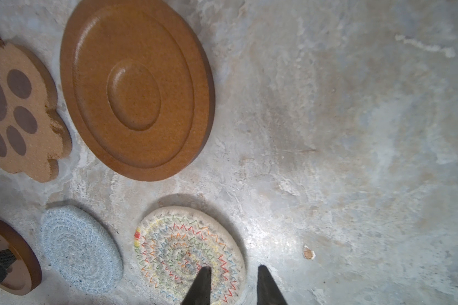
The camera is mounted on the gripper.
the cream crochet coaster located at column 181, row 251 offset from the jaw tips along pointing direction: 5.3 cm
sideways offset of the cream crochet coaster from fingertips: 4.0 cm left
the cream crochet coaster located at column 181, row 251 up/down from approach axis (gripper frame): 4.1 cm down
